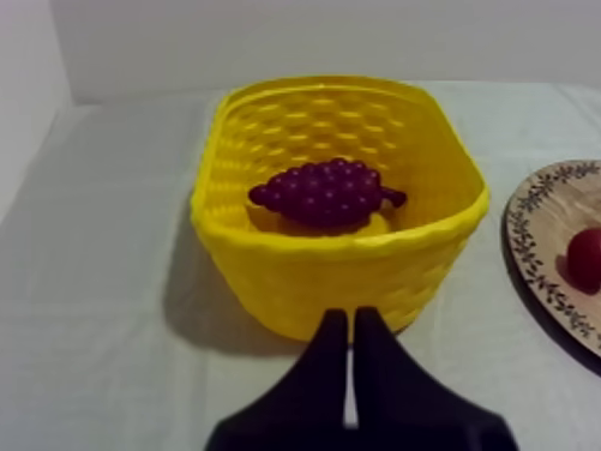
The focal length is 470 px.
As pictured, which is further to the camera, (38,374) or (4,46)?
(4,46)

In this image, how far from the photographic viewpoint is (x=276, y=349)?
331mm

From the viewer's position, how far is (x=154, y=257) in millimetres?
409

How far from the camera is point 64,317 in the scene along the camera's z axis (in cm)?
35.7

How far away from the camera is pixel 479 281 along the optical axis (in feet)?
1.22

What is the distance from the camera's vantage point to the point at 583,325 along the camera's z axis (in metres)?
0.31

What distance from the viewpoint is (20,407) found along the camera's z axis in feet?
0.95

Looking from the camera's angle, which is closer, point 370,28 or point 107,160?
point 107,160

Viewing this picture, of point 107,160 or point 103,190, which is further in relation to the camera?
point 107,160

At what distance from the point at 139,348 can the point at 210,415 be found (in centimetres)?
8.4

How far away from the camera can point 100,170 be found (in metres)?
0.53

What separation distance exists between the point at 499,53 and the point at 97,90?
0.64 m

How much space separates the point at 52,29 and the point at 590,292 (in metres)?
0.77

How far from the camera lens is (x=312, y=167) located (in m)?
0.41

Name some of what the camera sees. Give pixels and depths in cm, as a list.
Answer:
- small red fruit (593, 257): 33.0 cm
- yellow basket (331, 270): 26.1 cm
- round wooden board (558, 294): 33.9 cm

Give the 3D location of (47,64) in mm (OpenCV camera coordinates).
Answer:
(-379, -237, 583)

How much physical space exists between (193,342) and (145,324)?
46 mm

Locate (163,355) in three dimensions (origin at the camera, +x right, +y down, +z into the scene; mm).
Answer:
(-104, 97, 329)
